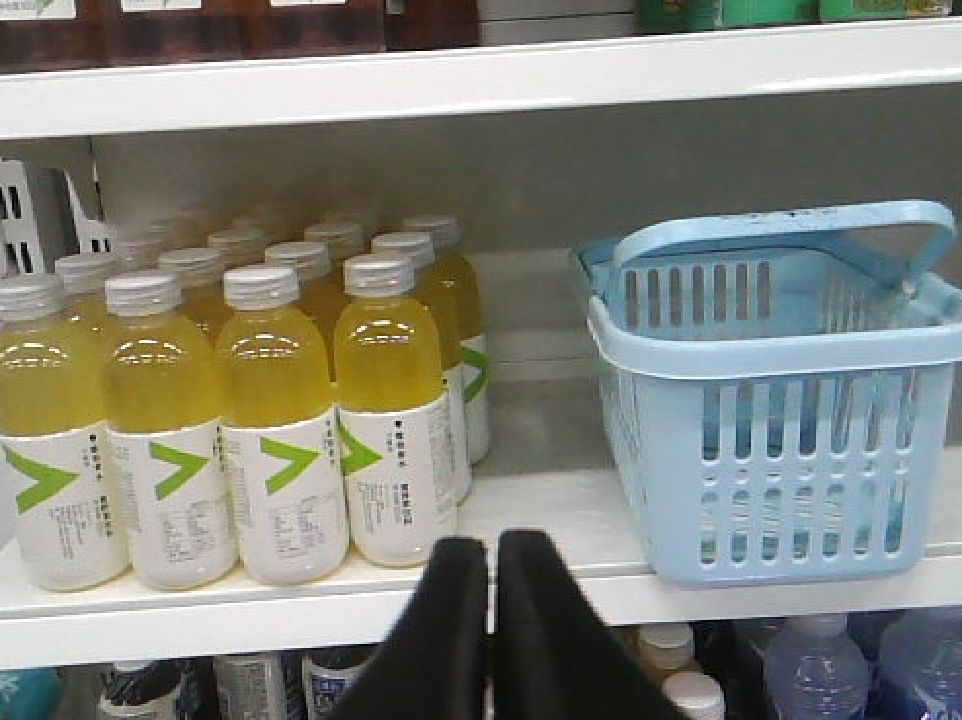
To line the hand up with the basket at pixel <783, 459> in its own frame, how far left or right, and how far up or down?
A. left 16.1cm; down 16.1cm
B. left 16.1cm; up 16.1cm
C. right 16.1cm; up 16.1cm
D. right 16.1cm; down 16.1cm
D. right 16.1cm; down 16.1cm
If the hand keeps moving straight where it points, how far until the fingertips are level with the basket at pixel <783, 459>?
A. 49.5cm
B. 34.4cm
B. 34.4cm
